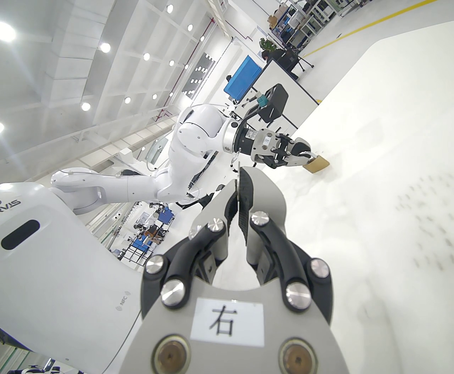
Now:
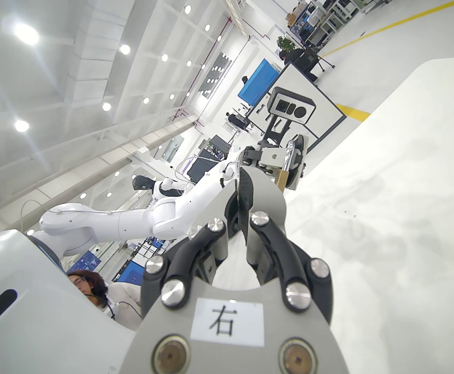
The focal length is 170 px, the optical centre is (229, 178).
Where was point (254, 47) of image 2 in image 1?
[237, 48]
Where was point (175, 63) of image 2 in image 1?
[157, 62]
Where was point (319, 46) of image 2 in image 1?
[300, 48]
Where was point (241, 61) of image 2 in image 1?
[225, 62]
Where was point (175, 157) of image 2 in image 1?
[159, 158]
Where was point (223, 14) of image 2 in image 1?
[206, 15]
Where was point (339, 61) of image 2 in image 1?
[318, 61]
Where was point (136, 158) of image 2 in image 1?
[118, 160]
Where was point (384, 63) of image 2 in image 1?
[355, 61]
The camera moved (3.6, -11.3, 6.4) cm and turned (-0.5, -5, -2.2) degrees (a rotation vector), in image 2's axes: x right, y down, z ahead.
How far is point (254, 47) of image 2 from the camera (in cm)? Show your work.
In image 1: (237, 48)
Lens distortion: small
With the camera's turn undone = (237, 48) rotated by (0.5, 5, 2.2) degrees = (257, 45)
Parallax in x = 257 − 254 = 3 px, too small to triangulate
Depth by eye ≈ 569.6 cm
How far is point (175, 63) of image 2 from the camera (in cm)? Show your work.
In image 1: (157, 62)
Lens distortion: too large to triangulate
Depth by eye ≈ 490.4 cm
